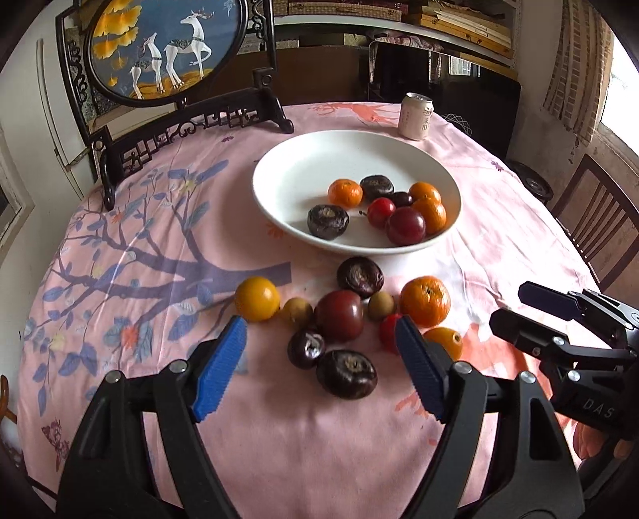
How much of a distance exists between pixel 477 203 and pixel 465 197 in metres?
0.02

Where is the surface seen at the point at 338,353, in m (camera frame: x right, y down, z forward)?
(0.013, 0.067, 0.155)

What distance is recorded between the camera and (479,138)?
1295 mm

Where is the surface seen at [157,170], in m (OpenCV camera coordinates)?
(-0.299, -0.153, 0.364)

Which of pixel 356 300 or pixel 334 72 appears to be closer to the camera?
pixel 356 300

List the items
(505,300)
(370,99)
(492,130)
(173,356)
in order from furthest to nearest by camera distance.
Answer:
(492,130), (370,99), (505,300), (173,356)

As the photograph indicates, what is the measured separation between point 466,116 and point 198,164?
6.570 ft

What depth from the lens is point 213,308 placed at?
0.20 m

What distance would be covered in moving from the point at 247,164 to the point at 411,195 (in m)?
0.24

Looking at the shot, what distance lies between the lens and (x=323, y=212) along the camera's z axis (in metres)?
0.24

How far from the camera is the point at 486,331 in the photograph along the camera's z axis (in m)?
0.18

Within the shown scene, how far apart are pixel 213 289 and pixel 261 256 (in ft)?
0.19

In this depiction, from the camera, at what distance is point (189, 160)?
14.90 inches

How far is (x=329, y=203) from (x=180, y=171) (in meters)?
0.26

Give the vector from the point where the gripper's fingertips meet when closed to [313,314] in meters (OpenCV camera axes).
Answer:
(-0.004, 0.011, 0.051)

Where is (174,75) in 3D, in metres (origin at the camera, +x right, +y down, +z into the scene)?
(-0.257, -0.316, 0.292)

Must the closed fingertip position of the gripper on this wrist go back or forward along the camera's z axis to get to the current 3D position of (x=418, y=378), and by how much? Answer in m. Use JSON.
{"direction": "back", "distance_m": 0.047}

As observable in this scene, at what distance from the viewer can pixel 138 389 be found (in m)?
0.06

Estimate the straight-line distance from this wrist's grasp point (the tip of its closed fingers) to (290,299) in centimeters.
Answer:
6.7

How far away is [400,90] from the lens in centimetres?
225.1

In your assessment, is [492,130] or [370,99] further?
[492,130]

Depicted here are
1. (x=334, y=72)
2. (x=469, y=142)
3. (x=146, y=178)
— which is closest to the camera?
(x=146, y=178)

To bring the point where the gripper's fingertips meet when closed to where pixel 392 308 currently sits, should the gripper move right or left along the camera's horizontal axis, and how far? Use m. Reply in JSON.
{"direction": "right", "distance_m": 0.058}

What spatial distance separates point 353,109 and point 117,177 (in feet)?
1.82

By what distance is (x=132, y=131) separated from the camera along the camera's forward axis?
31.2cm

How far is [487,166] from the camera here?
13.97 inches

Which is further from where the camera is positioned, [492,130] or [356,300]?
[492,130]
